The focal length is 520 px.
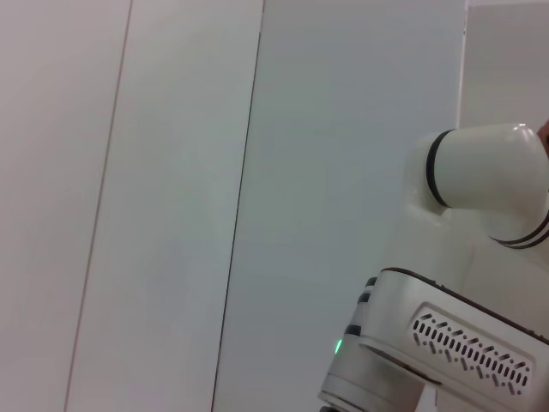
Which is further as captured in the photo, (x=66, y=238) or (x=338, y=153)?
(x=338, y=153)

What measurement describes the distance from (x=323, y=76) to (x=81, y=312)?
64.0cm

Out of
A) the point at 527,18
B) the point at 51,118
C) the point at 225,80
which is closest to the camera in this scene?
the point at 51,118

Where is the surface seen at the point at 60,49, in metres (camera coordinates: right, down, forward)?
(-0.222, -0.170, 0.563)

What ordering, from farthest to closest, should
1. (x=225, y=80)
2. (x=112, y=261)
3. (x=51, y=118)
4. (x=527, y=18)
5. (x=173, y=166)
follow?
(x=527, y=18) > (x=225, y=80) > (x=173, y=166) > (x=112, y=261) > (x=51, y=118)

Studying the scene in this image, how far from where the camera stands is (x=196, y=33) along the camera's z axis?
2.740 feet

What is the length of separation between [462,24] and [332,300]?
0.562 m

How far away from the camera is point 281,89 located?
1.035 meters

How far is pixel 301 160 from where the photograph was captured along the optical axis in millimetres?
1002

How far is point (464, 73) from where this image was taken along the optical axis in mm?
2036

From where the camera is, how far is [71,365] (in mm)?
605

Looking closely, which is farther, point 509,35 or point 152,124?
point 509,35

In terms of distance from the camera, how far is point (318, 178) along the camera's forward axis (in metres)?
0.987

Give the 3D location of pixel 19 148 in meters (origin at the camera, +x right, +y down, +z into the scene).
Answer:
(-0.245, -0.059, 0.518)

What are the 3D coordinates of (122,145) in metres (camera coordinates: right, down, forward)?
(-0.188, -0.081, 0.672)

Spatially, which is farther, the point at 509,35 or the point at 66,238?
the point at 509,35

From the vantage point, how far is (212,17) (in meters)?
0.880

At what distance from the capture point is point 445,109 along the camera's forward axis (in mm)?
950

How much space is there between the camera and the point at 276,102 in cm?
103.4

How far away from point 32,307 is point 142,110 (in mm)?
298

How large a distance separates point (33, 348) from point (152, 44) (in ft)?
1.377

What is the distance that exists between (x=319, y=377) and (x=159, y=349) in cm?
29.4

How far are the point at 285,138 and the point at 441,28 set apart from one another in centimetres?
34.9
